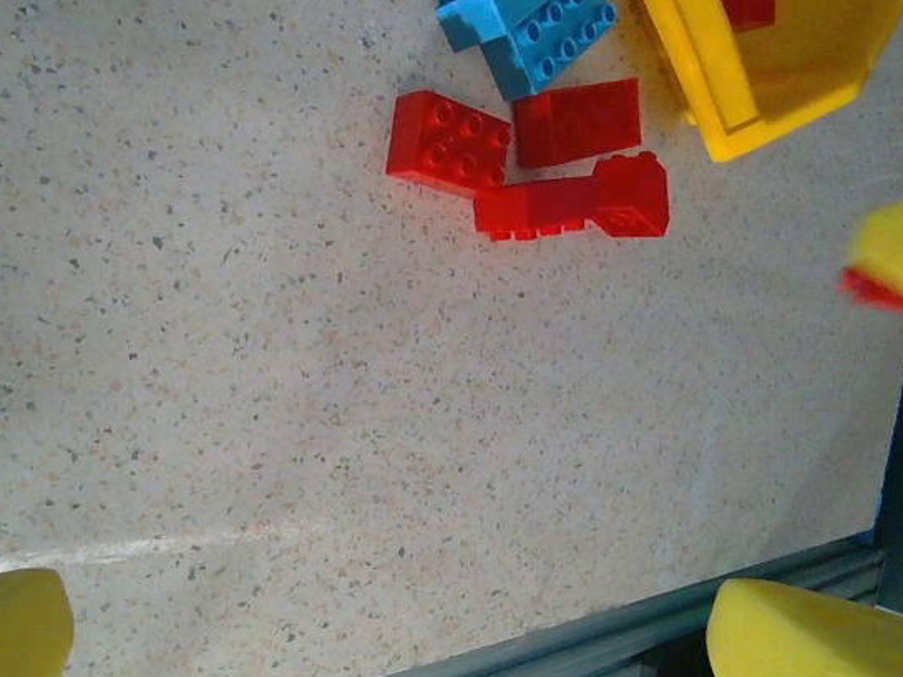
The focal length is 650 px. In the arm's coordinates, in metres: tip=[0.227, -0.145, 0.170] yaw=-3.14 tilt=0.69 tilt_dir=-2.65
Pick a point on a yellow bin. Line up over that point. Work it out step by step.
Yellow bin: pixel (727, 118)
Going straight down, the gripper lands at: (117, 408)
Offset right in the image ≈ 0.299 m
Offset up in the image ≈ 0.124 m
Image right, in the arm's axes = (cos(yaw), sin(yaw)) = (cos(-3.14), sin(-3.14)) = (-1.000, -0.002)
Image up, in the arm's axes = (-sin(yaw), cos(yaw)) = (0.002, -1.000)
Move = offset right · image right + offset up · image up = 0.299 · (-1.000, -0.002) + 0.124 · (0.002, -1.000) = (-0.299, -0.125) m
Goal = tip + move = (0.227, -0.145) + (-0.299, -0.125) = (-0.072, -0.270) m
Distance to move = √((-0.299)² + (-0.125)²) = 0.324 m
Lined up to begin with (within 0.02 m)? 0.324 ≥ 0.02, so no
